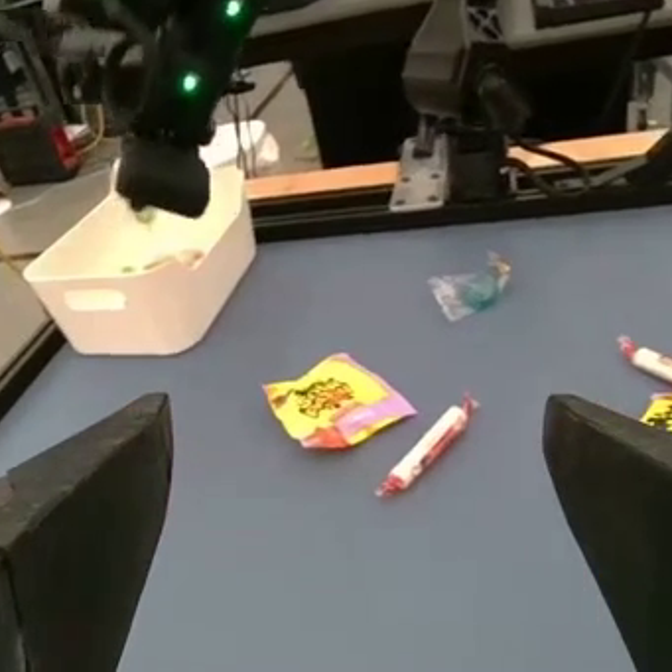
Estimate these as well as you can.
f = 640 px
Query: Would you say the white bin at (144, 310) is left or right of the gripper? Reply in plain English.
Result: With respect to the fingers, the white bin at (144, 310) is located on the left.
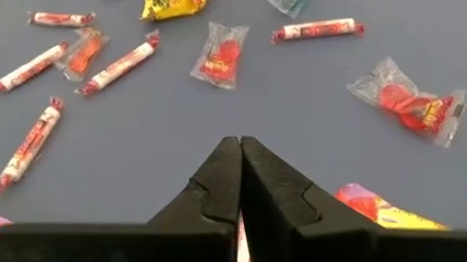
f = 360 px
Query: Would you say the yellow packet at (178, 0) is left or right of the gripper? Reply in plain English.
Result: With respect to the fingers, the yellow packet at (178, 0) is located on the left.
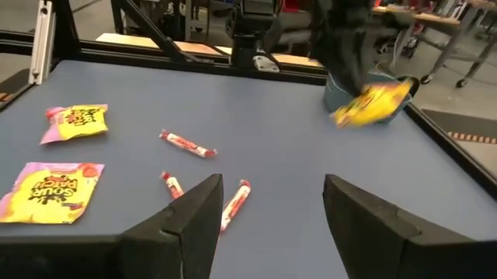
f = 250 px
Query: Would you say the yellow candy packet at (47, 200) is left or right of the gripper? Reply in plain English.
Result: With respect to the fingers, the yellow candy packet at (47, 200) is located on the left.
